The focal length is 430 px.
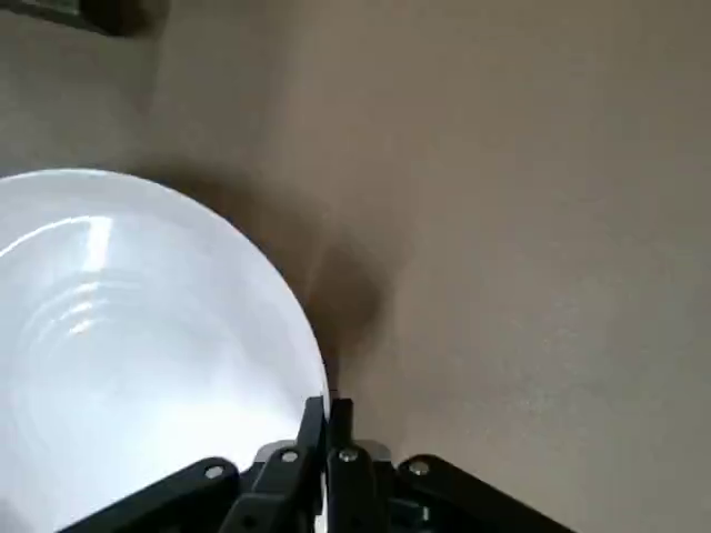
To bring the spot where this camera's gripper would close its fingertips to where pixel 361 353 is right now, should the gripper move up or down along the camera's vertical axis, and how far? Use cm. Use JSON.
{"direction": "up", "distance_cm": 2.1}

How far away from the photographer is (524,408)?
0.173 meters

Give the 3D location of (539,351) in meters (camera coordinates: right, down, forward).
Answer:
(0.072, 0.033, 0.168)

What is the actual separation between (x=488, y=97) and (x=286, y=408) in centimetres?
13.6

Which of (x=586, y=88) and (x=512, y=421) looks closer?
(x=586, y=88)

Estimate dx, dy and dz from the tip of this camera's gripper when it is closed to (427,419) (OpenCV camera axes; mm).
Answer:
(37, 7, 20)

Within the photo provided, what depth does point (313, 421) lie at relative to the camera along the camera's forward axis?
13.4cm

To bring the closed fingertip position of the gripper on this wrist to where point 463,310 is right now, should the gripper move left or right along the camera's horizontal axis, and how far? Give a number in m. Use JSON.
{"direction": "right", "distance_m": 0.050}

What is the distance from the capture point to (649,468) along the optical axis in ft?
0.577

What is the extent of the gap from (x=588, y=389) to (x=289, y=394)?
118 mm

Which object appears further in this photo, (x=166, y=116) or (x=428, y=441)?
(x=428, y=441)

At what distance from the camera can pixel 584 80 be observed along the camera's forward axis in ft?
0.490

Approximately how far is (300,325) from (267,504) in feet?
0.233

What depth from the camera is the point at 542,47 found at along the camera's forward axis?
0.485 feet

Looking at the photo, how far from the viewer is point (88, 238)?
0.513 ft

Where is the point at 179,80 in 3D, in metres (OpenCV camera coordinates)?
(-0.064, -0.068, 0.155)

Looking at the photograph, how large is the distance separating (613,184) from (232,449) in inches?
6.95

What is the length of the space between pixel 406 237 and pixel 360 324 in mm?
39

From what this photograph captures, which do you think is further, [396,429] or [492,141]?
[396,429]

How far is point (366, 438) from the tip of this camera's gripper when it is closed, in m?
0.030

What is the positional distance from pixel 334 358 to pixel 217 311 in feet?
0.162

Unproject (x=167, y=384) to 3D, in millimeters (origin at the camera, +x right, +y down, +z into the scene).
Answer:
(-76, 47, 172)

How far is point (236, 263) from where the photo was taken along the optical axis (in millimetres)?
152

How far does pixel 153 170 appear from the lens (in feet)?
0.529

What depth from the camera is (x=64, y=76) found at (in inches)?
6.14
